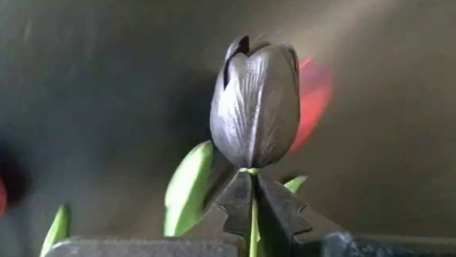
1.9 centimetres: is the near-black purple tulip wider than that?
[A] No
[B] Yes
=> [B] Yes
From where this photo was taken, how far away is the near-black purple tulip?
[A] 9 centimetres
[B] 6 centimetres
=> [A] 9 centimetres
